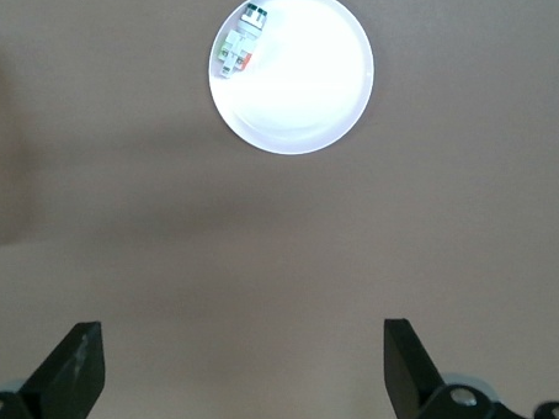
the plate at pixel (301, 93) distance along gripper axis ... 40.2 cm
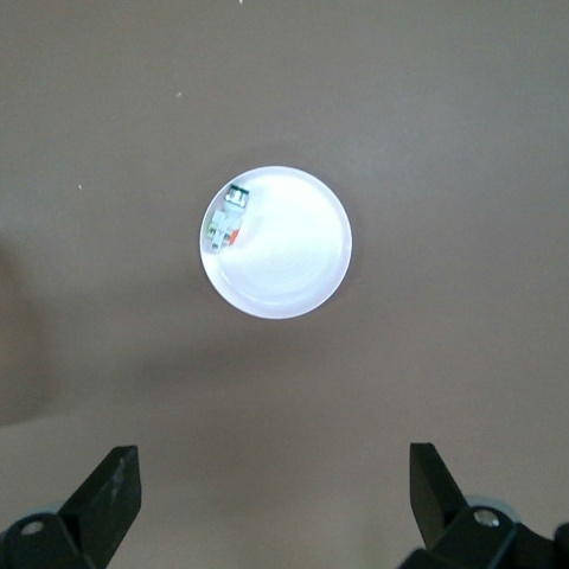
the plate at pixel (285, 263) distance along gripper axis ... 42.2 cm
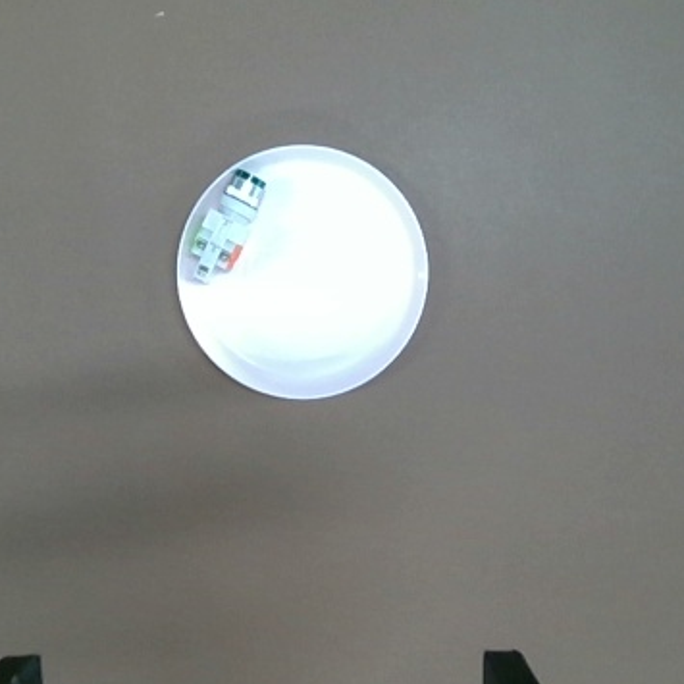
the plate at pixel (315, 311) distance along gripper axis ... 41.6 cm
